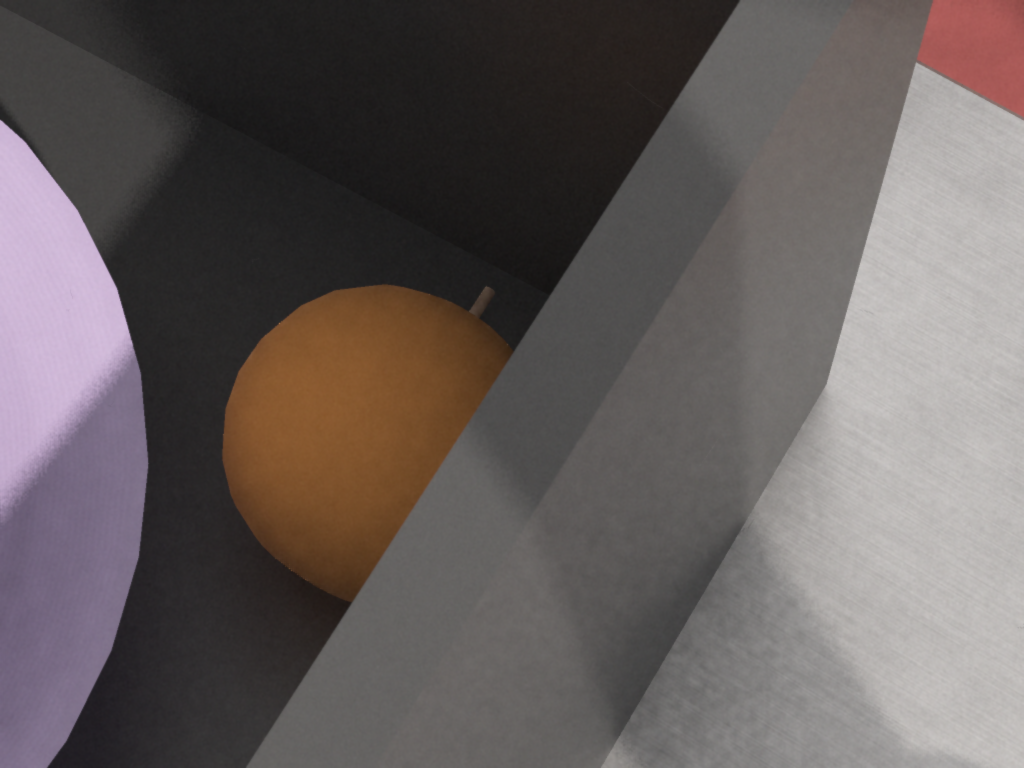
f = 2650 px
Q1. Work out which of the point at column 350, row 472 and the point at column 57, row 68 is closer to the camera.
A1. point at column 350, row 472

Q2. Give me the range from the camera to the point at column 191, row 714. [m]
A2. 0.551

Q3. Where along the depth axis is the point at column 974, row 351, counting from the camera (m)?
A3. 0.589

Q4. Along the viewing direction, how far away is the point at column 702, row 243 (m)?
A4. 0.354

Q5. Guess how far the point at column 981, row 340 is from the lens. [m]
A5. 0.590

Q6. What depth does the camera see the point at column 86, row 51 at (m)?
A6. 0.616

